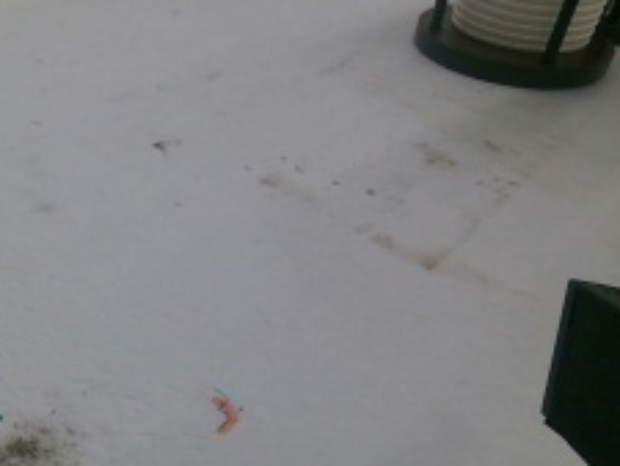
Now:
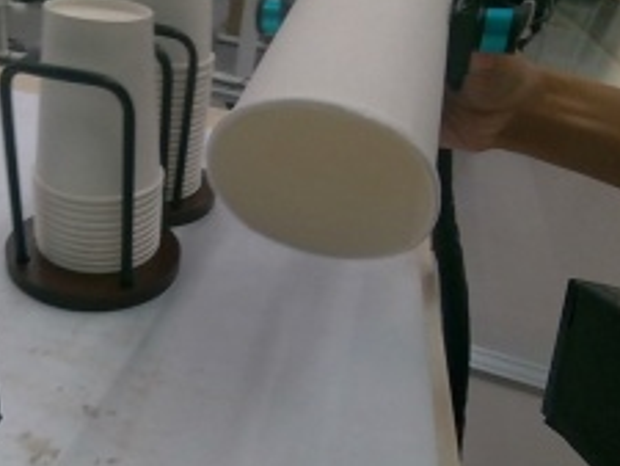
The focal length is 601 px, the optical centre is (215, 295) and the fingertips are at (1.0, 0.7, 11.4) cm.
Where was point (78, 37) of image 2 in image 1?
out of view
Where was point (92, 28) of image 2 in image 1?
out of view
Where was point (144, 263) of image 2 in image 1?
[573, 50]
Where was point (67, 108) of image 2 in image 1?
out of view
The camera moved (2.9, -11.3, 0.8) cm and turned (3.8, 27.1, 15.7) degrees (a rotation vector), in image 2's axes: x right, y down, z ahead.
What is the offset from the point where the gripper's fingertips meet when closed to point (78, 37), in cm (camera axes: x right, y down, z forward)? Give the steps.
In image 1: out of view, so can't triangulate
Estimated depth ≈ 28.6 cm
Right of the camera = (x − centre x) × depth / focal length = (78 − 215) × 28.6 / 601 = -6.5 cm
Down from the camera = (y − centre y) × depth / focal length = (37 − 295) × 28.6 / 601 = -12.3 cm
From the fingertips = (right, down, depth) − fingertips = (-6.5, -12.3, 28.6) − (1.0, 0.7, 11.4) = (-7.5, -13.0, 17.2) cm
Would closing now pinch that exact spot? no
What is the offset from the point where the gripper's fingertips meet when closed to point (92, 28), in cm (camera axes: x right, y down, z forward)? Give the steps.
In image 1: out of view, so can't triangulate
Estimated depth ≈ 28.4 cm
Right of the camera = (x − centre x) × depth / focal length = (92 − 215) × 28.4 / 601 = -5.8 cm
Down from the camera = (y − centre y) × depth / focal length = (28 − 295) × 28.4 / 601 = -12.6 cm
From the fingertips = (right, down, depth) − fingertips = (-5.8, -12.6, 28.4) − (1.0, 0.7, 11.4) = (-6.8, -13.3, 17.0) cm
Would closing now pinch that exact spot? no
